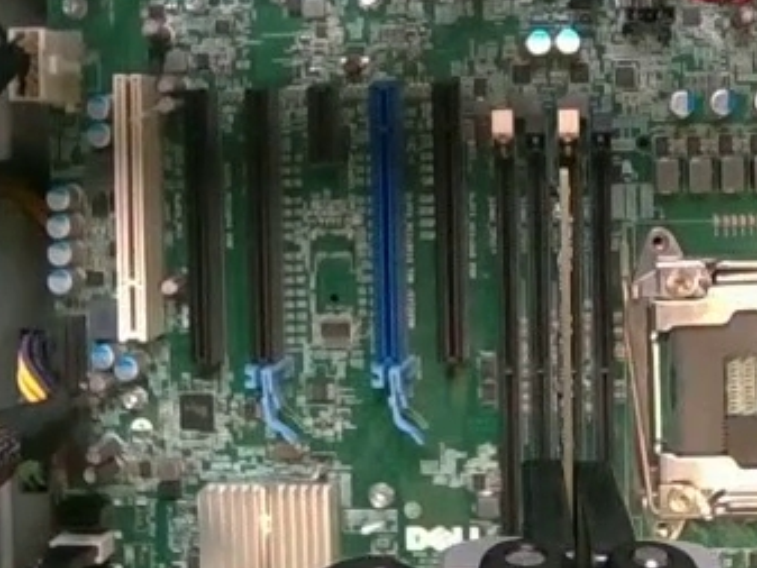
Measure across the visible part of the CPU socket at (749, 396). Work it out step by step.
Real size ≈ 8.2 cm
Edge pixels: (748, 262), (751, 516)
Size in pixels = sqrt((751 - 748)^2 + (516 - 262)^2) = 254 px
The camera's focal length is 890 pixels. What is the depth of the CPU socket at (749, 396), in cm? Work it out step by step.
Depth = focal length * real size / size in pixels = 890 * 8.2 / 254 = 28.7 cm
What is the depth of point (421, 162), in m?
0.294
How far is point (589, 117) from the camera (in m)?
0.291
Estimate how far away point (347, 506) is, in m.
0.294
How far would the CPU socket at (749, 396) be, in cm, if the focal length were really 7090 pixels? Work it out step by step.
Depth = focal length * real size / size in pixels = 7090 * 8.2 / 254 = 228.9 cm
